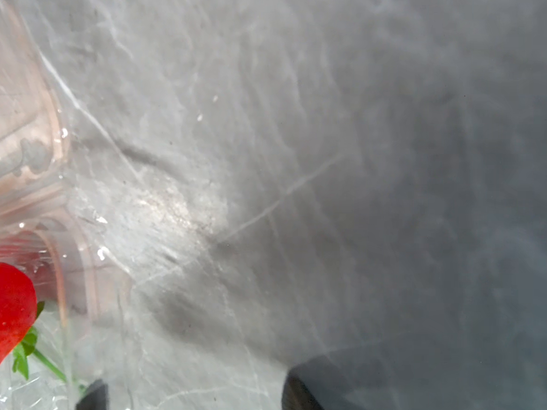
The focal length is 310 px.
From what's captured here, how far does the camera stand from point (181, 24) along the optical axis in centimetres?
7.1

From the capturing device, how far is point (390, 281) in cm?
8.1

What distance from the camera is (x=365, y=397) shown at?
0.09m

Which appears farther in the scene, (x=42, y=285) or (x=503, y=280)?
(x=42, y=285)

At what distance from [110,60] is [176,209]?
0.132ft

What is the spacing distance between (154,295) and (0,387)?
13.9 cm

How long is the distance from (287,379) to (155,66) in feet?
0.29

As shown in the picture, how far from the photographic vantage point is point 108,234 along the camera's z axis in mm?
93

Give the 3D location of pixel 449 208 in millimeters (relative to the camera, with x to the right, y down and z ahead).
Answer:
(34, 1, 74)

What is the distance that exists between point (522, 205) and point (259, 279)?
0.06m

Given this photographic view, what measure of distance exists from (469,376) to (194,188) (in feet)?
0.25

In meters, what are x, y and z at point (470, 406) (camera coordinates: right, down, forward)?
(0.045, 0.045, 0.087)

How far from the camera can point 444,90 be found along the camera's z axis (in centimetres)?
6.8

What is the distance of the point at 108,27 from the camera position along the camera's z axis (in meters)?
0.07

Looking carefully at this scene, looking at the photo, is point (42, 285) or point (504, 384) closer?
point (504, 384)

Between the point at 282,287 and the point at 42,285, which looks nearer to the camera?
the point at 282,287

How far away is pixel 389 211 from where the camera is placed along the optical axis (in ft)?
0.25

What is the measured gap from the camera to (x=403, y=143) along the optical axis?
71 millimetres

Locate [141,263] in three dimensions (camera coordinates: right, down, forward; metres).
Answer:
(-0.043, 0.018, 0.094)

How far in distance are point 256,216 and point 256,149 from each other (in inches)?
0.63

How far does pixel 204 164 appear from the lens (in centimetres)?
8.0
